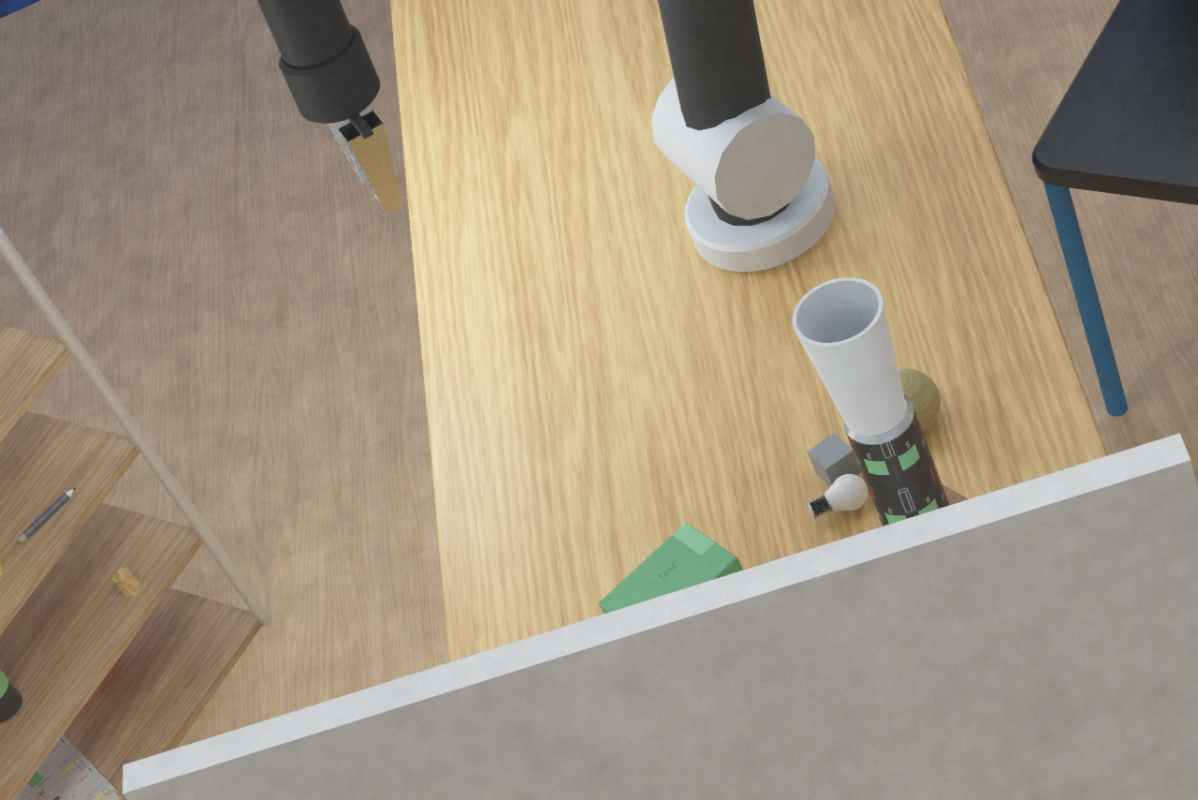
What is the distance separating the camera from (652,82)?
101.72 inches

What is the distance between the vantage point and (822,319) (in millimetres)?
1763

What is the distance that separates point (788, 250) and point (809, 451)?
27.0cm

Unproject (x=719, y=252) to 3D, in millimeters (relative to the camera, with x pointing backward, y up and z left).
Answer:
(-2330, 139, -114)

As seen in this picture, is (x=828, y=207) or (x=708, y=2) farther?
(x=828, y=207)

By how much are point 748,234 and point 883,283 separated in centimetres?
14.0

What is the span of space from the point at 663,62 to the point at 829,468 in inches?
26.10

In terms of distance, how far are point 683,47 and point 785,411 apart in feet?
1.107

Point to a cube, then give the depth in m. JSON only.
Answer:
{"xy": [833, 459], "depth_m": 2.103}

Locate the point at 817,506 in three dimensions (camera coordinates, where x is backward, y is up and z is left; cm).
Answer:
(-208.5, -9.0, -18.5)

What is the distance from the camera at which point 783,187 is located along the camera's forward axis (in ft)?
7.508

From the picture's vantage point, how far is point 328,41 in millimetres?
2006

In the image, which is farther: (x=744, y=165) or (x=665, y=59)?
(x=665, y=59)

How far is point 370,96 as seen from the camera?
6.727 ft

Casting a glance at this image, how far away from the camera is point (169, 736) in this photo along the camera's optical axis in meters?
3.435

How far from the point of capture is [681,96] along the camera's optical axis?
2.252 m

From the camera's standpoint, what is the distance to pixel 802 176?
229.3 cm

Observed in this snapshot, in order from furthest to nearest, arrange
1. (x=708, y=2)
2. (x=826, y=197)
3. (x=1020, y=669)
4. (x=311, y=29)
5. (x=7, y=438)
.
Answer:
(x=7, y=438) > (x=826, y=197) > (x=708, y=2) > (x=311, y=29) > (x=1020, y=669)
